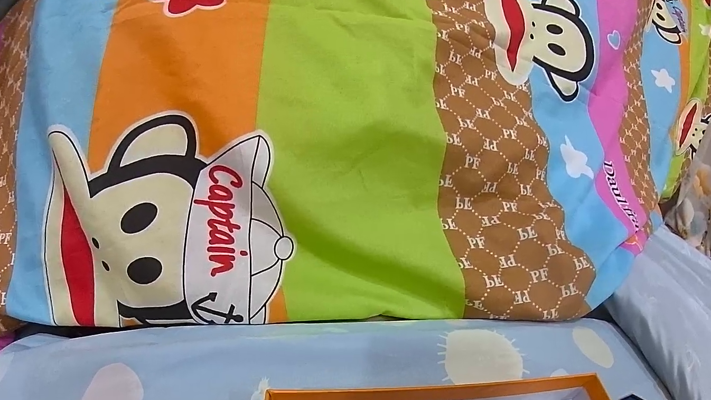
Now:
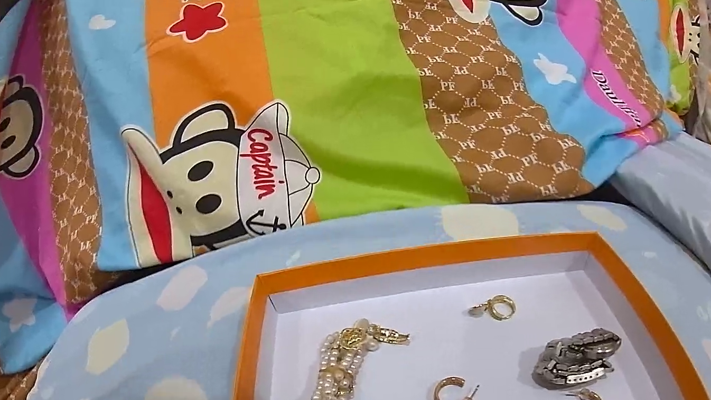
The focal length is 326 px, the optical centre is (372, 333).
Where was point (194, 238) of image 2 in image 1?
[122, 306]
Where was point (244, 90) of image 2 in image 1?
[220, 104]
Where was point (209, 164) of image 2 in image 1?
[153, 208]
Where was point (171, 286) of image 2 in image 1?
[95, 390]
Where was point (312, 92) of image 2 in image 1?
[310, 132]
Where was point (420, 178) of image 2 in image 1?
[418, 281]
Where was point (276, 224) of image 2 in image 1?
[230, 315]
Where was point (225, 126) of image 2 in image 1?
[183, 151]
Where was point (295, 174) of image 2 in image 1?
[262, 242]
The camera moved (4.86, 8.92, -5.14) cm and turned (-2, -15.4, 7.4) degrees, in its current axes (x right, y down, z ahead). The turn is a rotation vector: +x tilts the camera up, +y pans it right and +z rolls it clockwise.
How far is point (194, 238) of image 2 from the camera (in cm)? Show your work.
Same point in image 1: (122, 306)
Lens distortion: too large to triangulate
Depth by eye: about 28.3 cm
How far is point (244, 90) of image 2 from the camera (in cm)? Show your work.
Same point in image 1: (220, 104)
Lens distortion: too large to triangulate
Depth by eye: about 24.2 cm
